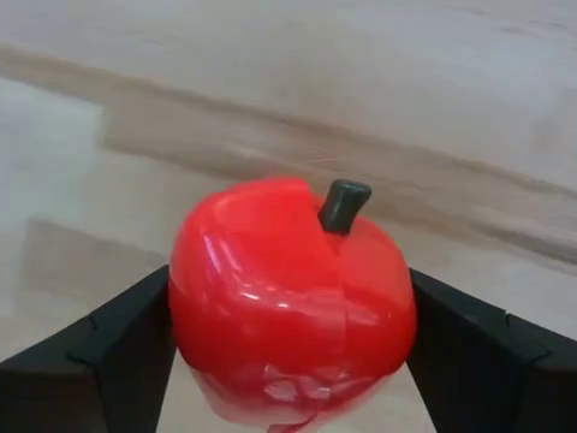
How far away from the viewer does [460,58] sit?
0.119 meters

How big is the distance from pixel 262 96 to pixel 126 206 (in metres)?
0.058

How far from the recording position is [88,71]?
120 mm

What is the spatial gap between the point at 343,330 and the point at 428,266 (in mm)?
68

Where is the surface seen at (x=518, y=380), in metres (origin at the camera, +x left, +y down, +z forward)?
(-0.037, 0.026, 0.066)

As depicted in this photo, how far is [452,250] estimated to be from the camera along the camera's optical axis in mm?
131

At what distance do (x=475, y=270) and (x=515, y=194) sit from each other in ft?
0.087

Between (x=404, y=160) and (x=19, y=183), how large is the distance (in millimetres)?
129

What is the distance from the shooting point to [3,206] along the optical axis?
0.129 metres

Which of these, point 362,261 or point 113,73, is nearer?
point 362,261

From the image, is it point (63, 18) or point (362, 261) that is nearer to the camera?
point (362, 261)

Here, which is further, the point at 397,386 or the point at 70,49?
the point at 397,386

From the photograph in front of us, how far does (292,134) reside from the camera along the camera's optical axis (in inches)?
4.86

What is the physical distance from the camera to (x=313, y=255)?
0.262 feet

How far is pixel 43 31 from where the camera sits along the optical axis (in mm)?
117

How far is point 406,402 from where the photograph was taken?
142 mm

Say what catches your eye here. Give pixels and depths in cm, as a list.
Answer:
- dark stem [341,206]: 8.4 cm
- red apple [289,300]: 7.4 cm

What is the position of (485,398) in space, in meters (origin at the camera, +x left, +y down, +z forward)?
(-0.035, 0.033, 0.073)
